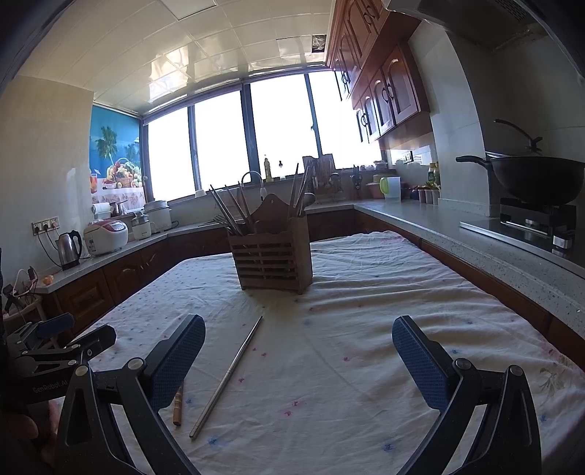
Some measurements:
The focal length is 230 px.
**Question:** Please tell me the depth of pixel (119, 265) as seen from the camera.
A) 192.4 cm
B) 101.6 cm
**Answer:** B

**Question:** Which object has the greater depth, pixel (169, 420) or pixel (210, 359)?
A) pixel (210, 359)
B) pixel (169, 420)
**Answer:** A

**Question:** For this image, determine the depth of pixel (278, 248).
A) 140.9 cm
B) 74.7 cm
C) 39.6 cm
**Answer:** C

**Question:** Of pixel (200, 399) and pixel (191, 295), which sits deeper in the scene?
A) pixel (200, 399)
B) pixel (191, 295)
**Answer:** B

**Question:** What distance separates pixel (289, 266) from the camera?
A) 75.4 cm
B) 39.8 cm
**Answer:** B

